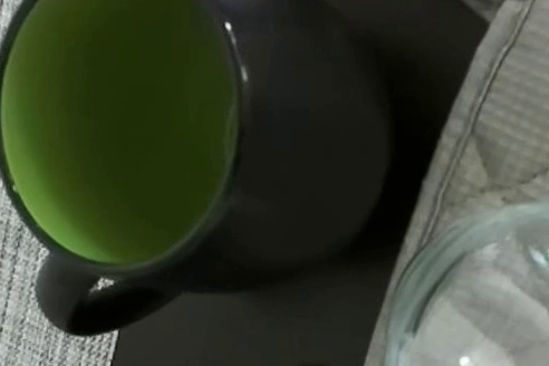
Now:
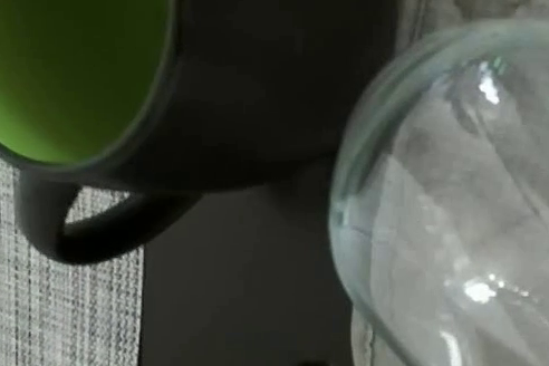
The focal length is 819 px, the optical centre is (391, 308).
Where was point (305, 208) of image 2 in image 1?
[281, 306]
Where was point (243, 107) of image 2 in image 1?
[264, 238]
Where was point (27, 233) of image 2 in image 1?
[44, 304]
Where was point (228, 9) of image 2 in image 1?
[268, 166]
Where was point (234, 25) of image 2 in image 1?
[271, 178]
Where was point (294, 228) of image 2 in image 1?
[266, 321]
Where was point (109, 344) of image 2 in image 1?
out of view
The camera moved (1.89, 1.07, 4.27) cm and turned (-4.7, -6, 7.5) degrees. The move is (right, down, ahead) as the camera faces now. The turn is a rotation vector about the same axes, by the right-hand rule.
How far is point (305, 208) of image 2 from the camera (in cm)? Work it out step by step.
Same point in image 1: (281, 306)
Lens distortion: small
Corrected for the turn = (281, 306) rotated by (4.7, 6, -7.5) degrees = (363, 248)
Shift in x = 363 − 305 = 58 px
Pixels from centre = 363 − 391 = -28 px
Depth = (focal length × move right − pixels from centre × move ahead) / shift = (819 × 1.89 − (-28) × 4.27) / 58 = (1547.91 − (-119.56)) / 58 = 1667.47 / 58 = 28.7 cm
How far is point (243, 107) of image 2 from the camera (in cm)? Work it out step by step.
Same point in image 1: (264, 238)
Lens distortion: small
Corrected for the turn = (264, 238) rotated by (4.7, 6, -7.5) degrees = (337, 183)
Shift in x = 337 − 243 = 94 px
Pixels from centre = 337 − 391 = -54 px
Depth = (focal length × move right − pixels from centre × move ahead) / shift = (819 × 1.89 − (-54) × 4.27) / 94 = (1547.91 − (-230.58)) / 94 = 1778.49 / 94 = 18.9 cm
